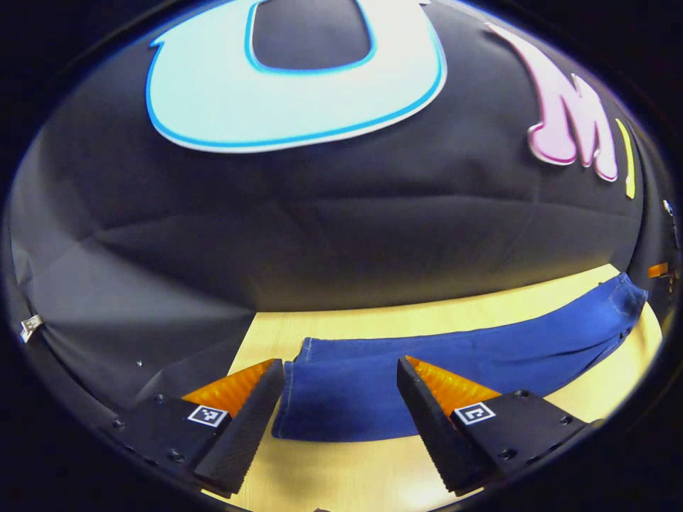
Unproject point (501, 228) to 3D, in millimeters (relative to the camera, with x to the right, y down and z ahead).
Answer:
(222, -44, 258)

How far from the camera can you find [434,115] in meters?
0.17

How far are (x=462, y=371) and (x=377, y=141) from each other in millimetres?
357

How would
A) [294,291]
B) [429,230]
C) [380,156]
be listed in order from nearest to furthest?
1. [380,156]
2. [429,230]
3. [294,291]

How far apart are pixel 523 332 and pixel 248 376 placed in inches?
16.81

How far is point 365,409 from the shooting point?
9.42 inches

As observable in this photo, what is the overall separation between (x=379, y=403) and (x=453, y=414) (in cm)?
23.9

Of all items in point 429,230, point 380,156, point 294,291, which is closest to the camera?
point 380,156

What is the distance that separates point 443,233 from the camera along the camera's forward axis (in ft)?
0.87

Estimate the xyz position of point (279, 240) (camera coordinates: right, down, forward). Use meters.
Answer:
(-0.075, -0.021, 0.269)

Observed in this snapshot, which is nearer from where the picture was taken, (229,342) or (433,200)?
(433,200)

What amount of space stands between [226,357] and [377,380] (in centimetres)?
33.6

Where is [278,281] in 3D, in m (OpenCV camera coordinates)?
(-0.097, 0.045, 0.338)

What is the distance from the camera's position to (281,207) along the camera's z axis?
0.757ft

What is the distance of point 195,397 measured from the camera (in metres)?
0.07

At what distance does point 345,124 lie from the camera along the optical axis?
168mm

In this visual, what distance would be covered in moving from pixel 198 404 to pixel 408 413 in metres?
0.28

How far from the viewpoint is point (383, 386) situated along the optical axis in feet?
0.89

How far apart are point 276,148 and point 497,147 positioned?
0.23 metres

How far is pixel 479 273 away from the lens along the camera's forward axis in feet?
1.09

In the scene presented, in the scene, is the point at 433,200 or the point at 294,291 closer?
the point at 433,200

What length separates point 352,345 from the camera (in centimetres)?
35.0
